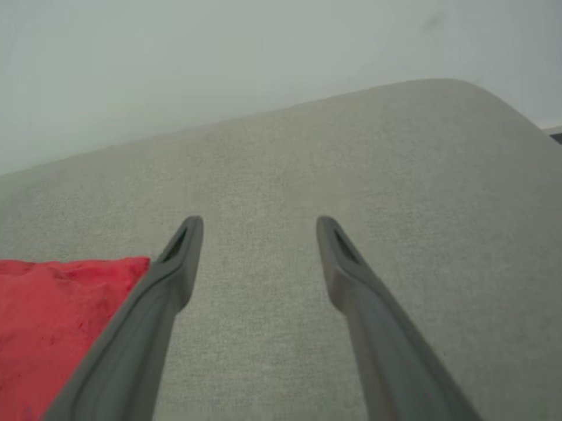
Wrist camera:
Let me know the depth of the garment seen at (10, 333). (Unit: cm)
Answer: 18.9
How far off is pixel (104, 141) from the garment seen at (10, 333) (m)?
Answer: 0.587
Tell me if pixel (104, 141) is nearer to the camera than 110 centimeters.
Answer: Yes.
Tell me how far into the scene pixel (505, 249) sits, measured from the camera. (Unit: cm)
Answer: 23.0
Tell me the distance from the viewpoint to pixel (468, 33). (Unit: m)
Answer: 0.559
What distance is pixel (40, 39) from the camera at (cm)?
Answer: 49.9
